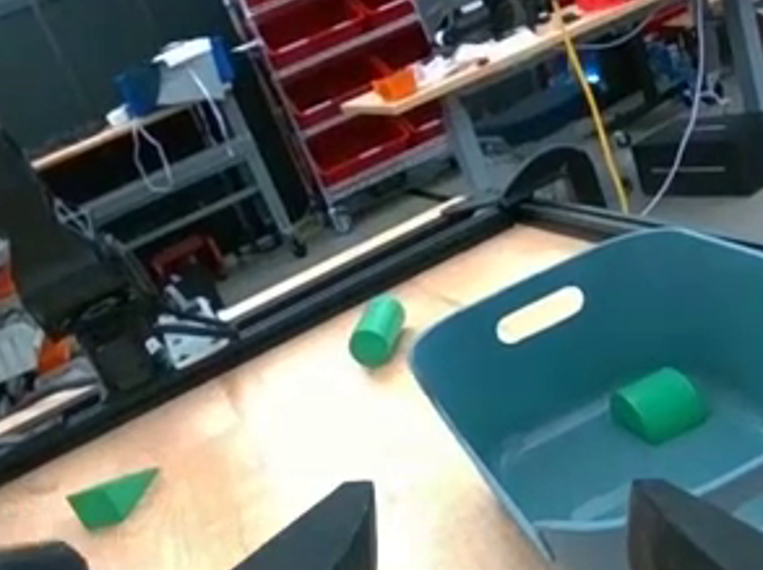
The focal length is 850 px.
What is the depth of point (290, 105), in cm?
385.4
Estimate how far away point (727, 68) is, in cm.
345.9
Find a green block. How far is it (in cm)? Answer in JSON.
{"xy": [105, 503], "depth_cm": 54.3}
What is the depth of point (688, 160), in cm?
309.8
